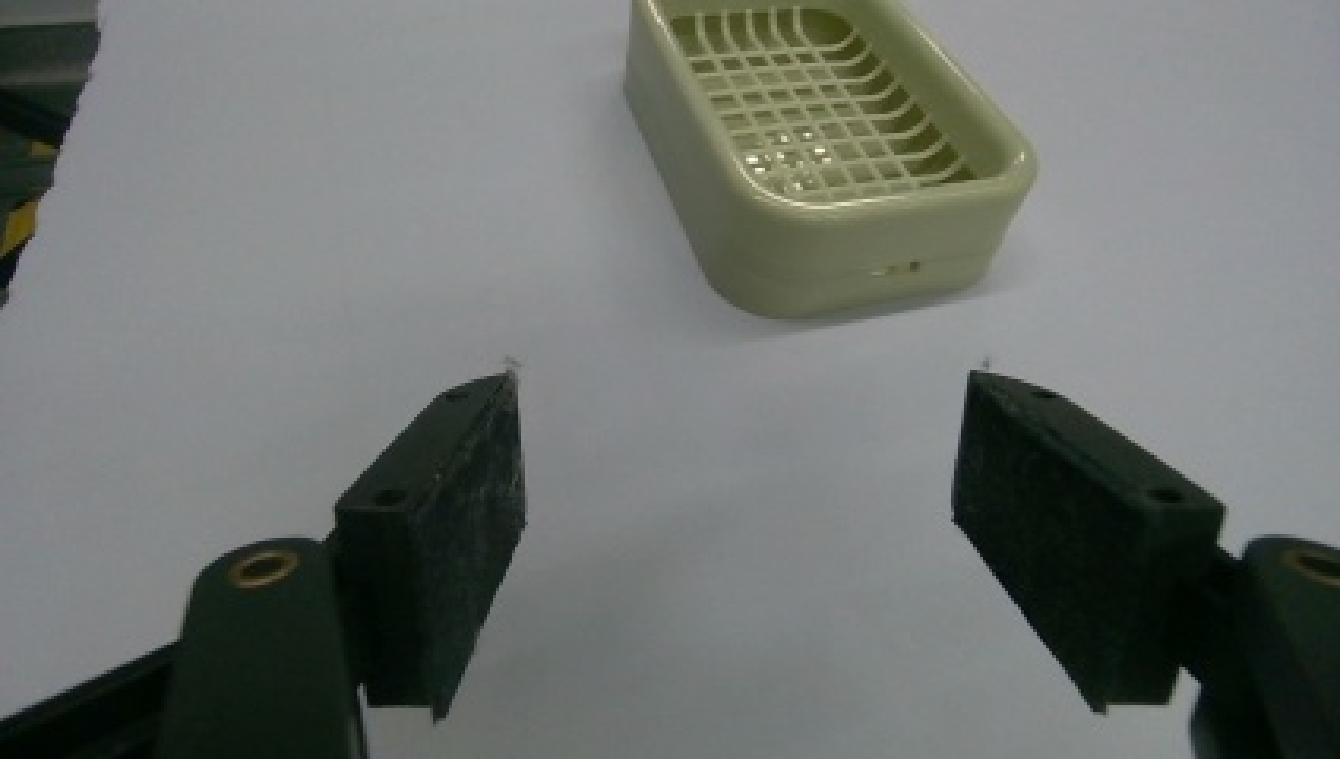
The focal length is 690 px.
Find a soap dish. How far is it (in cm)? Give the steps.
Pixel: (848, 166)
Endpoints: (655, 158), (1035, 158)
Size in pixels = 1035 - 655 = 380 px
Physical size ~ 10.1 cm
Depth = focal length * physical size / size in pixels = 690 * 10.1 / 380 = 18.3 cm
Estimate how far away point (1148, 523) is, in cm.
6.7
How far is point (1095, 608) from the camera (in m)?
0.074
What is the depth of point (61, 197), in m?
0.180
